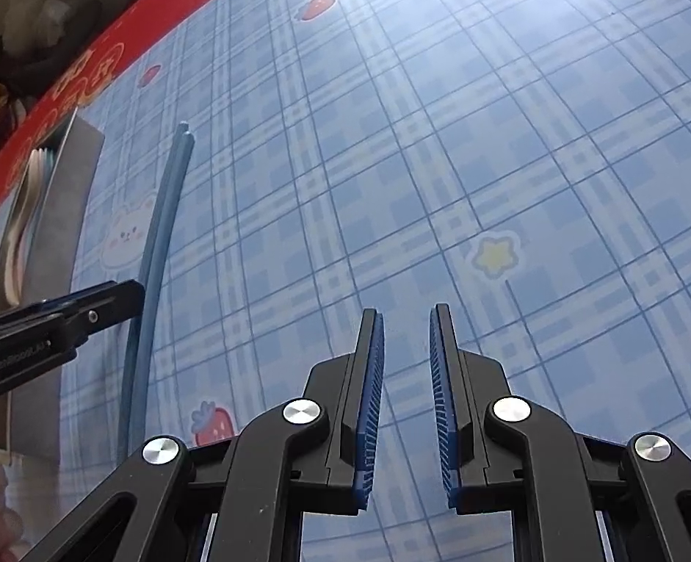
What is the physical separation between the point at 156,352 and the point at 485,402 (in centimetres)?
18.2

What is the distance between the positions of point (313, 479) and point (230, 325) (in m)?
0.134

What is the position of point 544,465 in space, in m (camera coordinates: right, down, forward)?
(0.031, 0.031, 0.065)

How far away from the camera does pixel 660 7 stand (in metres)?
0.135

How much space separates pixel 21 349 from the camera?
13.6 centimetres

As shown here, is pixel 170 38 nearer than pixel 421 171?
No

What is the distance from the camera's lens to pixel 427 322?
0.152 m

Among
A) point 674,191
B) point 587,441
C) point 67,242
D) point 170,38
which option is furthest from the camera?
point 170,38

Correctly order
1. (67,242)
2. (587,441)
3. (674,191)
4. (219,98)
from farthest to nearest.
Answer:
(67,242) > (219,98) > (674,191) > (587,441)

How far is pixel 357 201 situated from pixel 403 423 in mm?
90

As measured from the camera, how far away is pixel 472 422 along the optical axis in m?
0.080

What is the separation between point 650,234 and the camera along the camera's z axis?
120mm

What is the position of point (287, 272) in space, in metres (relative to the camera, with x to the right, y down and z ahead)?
(-0.024, -0.003, 0.190)

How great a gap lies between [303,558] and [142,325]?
141mm

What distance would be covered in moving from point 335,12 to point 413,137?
0.409 ft

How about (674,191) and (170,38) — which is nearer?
(674,191)

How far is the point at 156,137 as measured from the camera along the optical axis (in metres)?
0.293

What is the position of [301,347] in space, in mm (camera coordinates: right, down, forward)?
(-17, 26, 174)

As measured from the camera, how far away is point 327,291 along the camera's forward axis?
0.177 m

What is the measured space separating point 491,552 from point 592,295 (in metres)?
0.087

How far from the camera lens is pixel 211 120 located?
0.263 meters

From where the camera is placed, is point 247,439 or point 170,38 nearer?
point 247,439

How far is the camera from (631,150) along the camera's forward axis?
0.428ft
